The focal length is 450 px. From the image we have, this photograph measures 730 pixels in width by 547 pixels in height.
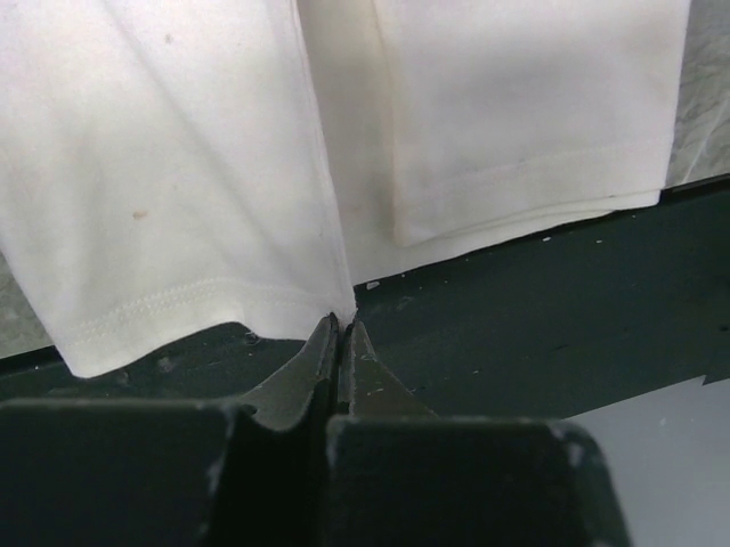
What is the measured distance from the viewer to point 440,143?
0.522 feet

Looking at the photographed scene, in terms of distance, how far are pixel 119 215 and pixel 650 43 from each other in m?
0.194

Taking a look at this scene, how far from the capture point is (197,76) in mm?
131

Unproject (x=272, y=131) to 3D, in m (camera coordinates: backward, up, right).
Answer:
(-0.142, 0.046, -0.029)

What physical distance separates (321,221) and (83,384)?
11.9 cm

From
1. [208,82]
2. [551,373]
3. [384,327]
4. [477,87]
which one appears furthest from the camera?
[551,373]

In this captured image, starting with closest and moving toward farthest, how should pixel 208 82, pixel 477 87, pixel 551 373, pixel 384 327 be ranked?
pixel 208 82 → pixel 477 87 → pixel 384 327 → pixel 551 373

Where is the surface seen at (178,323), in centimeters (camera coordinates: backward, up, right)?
(-16.9, -1.8, -7.0)

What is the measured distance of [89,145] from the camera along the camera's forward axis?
138mm

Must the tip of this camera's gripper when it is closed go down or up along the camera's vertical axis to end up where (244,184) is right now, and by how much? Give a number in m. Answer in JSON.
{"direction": "up", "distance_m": 0.048}

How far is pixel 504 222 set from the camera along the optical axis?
181 millimetres

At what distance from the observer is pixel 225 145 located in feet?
0.463

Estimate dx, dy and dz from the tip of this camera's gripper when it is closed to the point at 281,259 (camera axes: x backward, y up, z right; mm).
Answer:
(-10, 24, -23)

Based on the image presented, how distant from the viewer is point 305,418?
0.226 feet

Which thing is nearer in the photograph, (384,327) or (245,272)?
(245,272)

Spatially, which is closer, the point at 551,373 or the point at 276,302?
the point at 276,302

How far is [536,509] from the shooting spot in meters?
0.029

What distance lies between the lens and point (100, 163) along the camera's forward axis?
5.56 inches

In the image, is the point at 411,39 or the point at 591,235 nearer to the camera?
the point at 411,39

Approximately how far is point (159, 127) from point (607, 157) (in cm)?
16.2

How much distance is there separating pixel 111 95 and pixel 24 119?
2.7 centimetres

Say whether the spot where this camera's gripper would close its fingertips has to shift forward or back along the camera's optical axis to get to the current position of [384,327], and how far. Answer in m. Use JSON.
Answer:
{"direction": "forward", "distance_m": 0.047}

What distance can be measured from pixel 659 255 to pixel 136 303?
231mm

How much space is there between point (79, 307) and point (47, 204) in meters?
0.037

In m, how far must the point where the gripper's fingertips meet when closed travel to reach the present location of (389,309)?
0.047

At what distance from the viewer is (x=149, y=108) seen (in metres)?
0.136

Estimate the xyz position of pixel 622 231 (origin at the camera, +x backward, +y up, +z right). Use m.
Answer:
(-0.201, 0.020, 0.118)
